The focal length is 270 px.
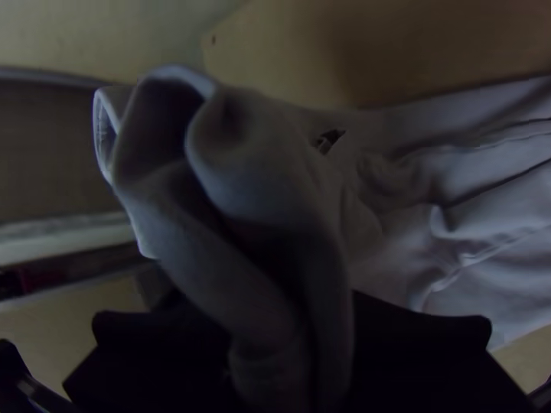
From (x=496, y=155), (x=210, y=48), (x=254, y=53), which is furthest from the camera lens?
(x=210, y=48)

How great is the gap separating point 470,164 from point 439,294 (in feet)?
0.29

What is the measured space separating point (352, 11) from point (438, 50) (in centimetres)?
9.1

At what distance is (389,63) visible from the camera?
0.18 m

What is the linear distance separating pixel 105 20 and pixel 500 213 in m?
0.43

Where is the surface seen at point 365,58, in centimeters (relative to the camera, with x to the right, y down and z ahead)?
(7.6, -13.0, 19.5)

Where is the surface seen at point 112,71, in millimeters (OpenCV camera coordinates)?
(-249, -202, 303)

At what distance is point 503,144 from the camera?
0.12 meters

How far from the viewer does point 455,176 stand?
0.442ft

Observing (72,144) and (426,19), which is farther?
(72,144)

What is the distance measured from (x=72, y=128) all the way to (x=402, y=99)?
0.42m

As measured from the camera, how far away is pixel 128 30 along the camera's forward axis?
0.801 ft

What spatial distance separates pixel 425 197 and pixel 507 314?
4.63 inches

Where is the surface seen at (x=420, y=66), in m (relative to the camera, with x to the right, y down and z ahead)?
(0.116, -0.116, 0.170)

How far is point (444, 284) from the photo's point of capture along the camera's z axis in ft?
0.47

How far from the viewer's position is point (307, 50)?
224 mm

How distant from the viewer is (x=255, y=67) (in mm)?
257

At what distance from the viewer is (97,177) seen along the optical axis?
0.34 metres

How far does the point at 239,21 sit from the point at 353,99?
19.3 cm

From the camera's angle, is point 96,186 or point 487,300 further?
point 96,186

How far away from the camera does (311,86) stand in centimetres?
22.4

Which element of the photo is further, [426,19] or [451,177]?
[426,19]

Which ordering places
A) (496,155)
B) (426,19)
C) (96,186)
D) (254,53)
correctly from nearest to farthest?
(496,155), (426,19), (254,53), (96,186)
